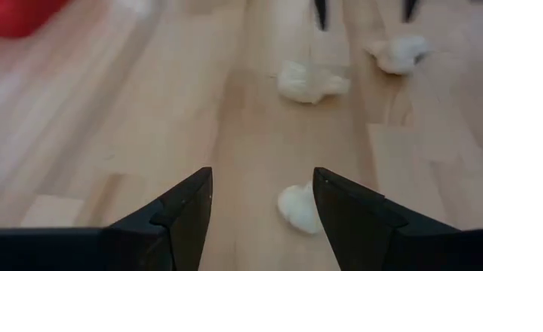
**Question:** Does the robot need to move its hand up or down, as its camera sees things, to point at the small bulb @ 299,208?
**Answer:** down

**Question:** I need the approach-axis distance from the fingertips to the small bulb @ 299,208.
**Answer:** 6.5 cm

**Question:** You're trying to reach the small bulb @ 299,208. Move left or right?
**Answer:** right

